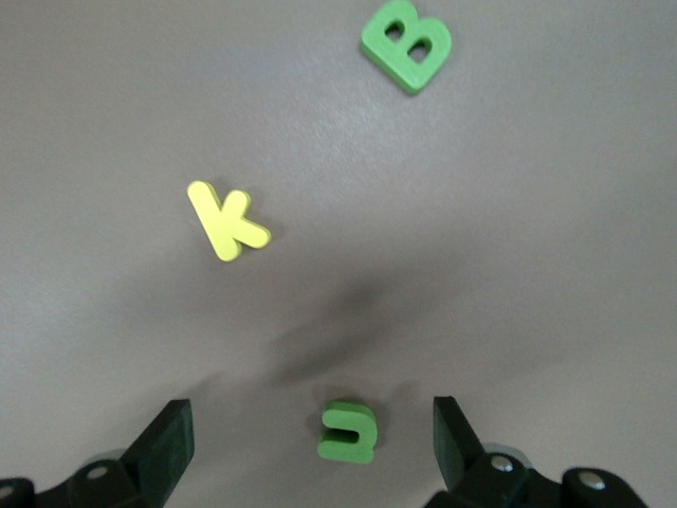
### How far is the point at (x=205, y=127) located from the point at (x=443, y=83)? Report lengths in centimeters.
9.6 centimeters.

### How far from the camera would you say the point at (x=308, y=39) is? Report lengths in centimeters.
15.9 centimeters.

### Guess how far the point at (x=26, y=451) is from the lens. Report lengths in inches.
7.2 inches.

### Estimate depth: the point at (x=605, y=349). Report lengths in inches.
6.9 inches.

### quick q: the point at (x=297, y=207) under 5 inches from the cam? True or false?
False.

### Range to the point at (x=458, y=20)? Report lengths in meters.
0.158 meters.

